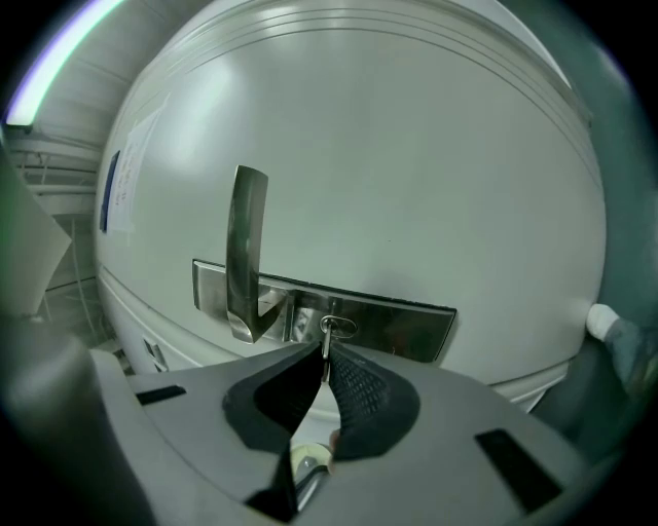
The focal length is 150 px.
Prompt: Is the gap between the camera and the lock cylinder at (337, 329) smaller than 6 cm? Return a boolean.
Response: False

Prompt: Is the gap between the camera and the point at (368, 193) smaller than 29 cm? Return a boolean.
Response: True

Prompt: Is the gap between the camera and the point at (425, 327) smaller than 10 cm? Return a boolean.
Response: False

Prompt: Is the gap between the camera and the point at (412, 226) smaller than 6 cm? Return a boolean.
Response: False

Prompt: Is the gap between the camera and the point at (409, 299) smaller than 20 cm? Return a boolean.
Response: True

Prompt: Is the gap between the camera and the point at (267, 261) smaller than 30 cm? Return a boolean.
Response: True

